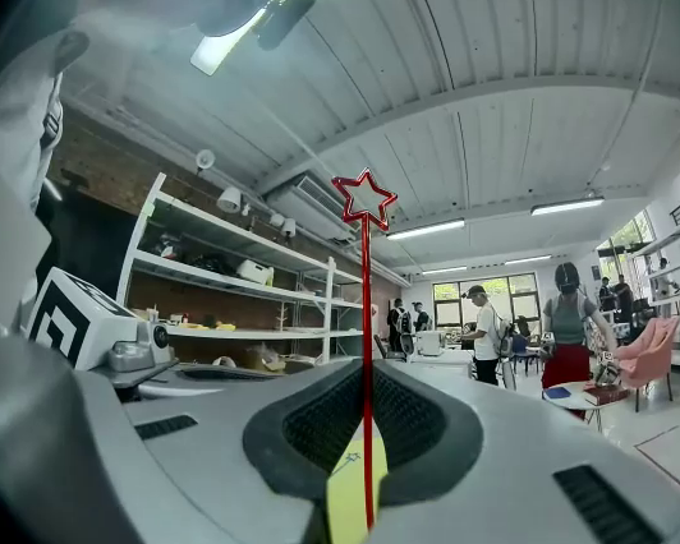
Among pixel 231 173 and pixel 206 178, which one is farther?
pixel 231 173

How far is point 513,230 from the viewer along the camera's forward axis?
9.917 feet

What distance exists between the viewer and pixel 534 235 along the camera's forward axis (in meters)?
3.011

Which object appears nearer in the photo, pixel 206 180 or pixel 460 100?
pixel 460 100

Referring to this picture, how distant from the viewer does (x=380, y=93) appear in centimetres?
127.9

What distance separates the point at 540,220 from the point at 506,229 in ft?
2.333

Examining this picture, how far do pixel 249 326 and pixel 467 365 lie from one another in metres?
2.509

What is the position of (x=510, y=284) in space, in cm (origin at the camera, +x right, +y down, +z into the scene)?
(543.7, 46.1, 478.3)

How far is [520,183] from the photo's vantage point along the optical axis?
1864mm

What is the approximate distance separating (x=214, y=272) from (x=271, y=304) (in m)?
1.237

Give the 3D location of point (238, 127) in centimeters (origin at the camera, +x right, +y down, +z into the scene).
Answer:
(-115.0, -153.3, 169.1)

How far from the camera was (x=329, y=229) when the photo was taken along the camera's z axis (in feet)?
10.331

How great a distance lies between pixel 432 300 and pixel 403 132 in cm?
575.2

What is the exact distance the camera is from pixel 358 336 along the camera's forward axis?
11.121 feet

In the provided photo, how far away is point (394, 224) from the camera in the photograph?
3.488 meters

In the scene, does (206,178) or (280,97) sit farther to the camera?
(206,178)

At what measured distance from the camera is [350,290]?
4.042 meters
